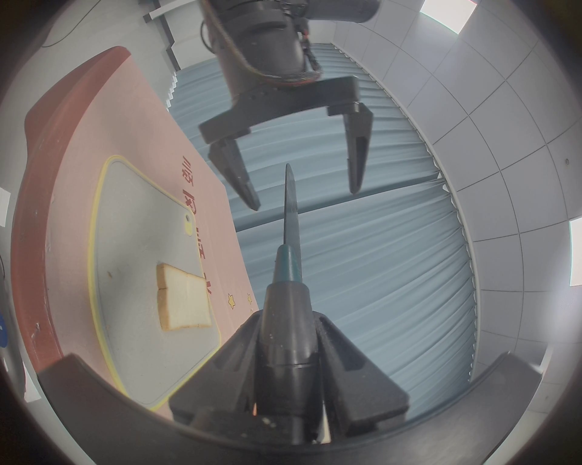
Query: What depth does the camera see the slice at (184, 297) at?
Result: That's 6.6 inches.
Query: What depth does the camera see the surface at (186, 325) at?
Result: That's 5.9 inches.
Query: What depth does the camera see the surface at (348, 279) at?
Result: That's 42.9 inches.
